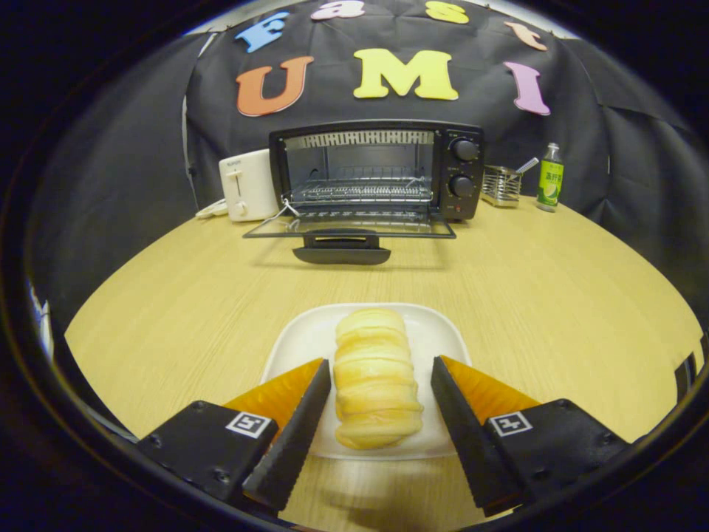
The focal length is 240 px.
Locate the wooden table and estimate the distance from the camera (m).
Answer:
[555,295], 0.191 m

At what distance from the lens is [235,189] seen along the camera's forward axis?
0.391 metres

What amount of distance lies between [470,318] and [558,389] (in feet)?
0.363

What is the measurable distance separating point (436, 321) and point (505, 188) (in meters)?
0.440

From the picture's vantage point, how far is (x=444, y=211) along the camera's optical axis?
1.133 ft

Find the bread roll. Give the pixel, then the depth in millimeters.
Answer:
[375, 378], 114 millimeters

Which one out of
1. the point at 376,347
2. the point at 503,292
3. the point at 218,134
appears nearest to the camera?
the point at 376,347

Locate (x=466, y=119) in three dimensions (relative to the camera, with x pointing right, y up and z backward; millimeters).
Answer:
(333, 543, -550)

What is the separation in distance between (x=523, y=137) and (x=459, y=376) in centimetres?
88.9

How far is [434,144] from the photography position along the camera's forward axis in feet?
0.928

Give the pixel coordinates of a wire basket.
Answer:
[500,185]

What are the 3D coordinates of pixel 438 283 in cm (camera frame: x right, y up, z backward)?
(8.6, -2.1, -23.5)

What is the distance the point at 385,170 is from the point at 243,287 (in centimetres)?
44.2

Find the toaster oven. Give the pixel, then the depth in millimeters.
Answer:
(377, 174), 527 millimeters

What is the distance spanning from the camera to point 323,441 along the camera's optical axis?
0.099 meters

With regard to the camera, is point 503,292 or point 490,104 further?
point 490,104

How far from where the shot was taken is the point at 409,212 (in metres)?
0.362

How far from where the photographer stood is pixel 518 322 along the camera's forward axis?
0.556ft

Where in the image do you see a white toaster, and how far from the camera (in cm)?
(246, 185), 38.4 cm

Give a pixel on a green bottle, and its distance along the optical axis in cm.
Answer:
[550,179], 38.0 cm

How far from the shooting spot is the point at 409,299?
0.216 m

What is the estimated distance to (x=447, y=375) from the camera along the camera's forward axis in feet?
0.352

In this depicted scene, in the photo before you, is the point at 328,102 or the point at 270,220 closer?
the point at 270,220
